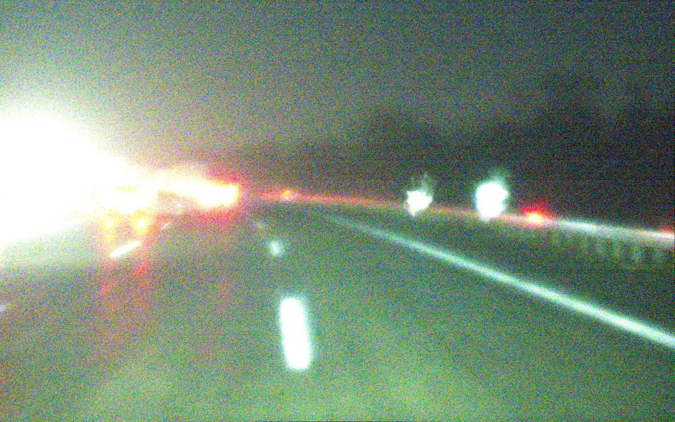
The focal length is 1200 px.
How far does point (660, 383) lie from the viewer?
956 centimetres

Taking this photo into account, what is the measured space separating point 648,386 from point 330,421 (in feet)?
9.13

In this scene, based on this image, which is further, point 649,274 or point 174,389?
point 649,274

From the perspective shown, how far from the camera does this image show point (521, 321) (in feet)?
46.8

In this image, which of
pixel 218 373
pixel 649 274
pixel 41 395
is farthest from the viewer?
pixel 649 274

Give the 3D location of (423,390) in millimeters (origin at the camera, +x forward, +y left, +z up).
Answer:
(9235, -674, -1400)

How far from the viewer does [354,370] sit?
400 inches

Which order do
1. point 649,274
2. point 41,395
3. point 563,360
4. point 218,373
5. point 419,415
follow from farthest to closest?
point 649,274 → point 563,360 → point 218,373 → point 41,395 → point 419,415

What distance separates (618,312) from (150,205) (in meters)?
41.3

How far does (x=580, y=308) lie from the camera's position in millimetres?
15741

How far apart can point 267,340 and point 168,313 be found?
89.4 inches

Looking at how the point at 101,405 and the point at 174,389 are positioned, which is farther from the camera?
the point at 174,389

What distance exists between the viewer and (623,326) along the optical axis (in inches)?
537

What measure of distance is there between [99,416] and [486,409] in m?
2.68

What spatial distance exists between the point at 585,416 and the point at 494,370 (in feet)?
6.07

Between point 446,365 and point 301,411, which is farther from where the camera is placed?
point 446,365

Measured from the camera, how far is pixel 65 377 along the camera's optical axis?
382 inches

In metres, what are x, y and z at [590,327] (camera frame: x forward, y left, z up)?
(13.30, -2.81, -1.32)

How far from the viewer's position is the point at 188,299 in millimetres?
16198

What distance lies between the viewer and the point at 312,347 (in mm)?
11665

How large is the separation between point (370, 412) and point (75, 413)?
6.77 ft

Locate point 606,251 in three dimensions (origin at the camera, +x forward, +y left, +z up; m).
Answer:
(27.72, -6.24, -1.04)

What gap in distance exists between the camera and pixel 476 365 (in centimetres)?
1043
